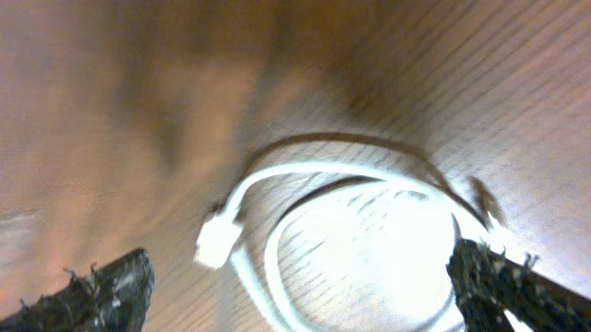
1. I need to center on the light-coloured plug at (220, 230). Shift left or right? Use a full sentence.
To center on the light-coloured plug at (220, 230), the arm must translate left.
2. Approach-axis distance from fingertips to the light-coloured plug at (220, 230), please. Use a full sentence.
The approach-axis offset between the TCP and the light-coloured plug at (220, 230) is 3.5cm.
